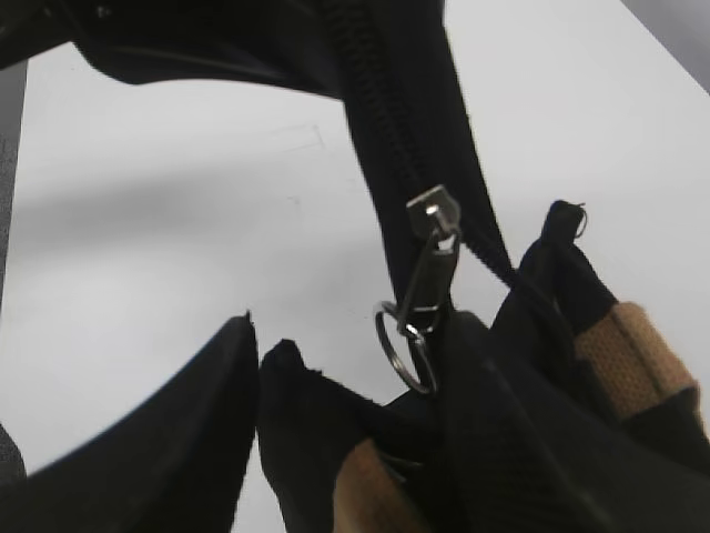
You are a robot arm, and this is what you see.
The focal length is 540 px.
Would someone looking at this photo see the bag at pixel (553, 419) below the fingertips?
yes
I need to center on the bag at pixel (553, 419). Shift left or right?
right
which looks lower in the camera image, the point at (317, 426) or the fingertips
the point at (317, 426)
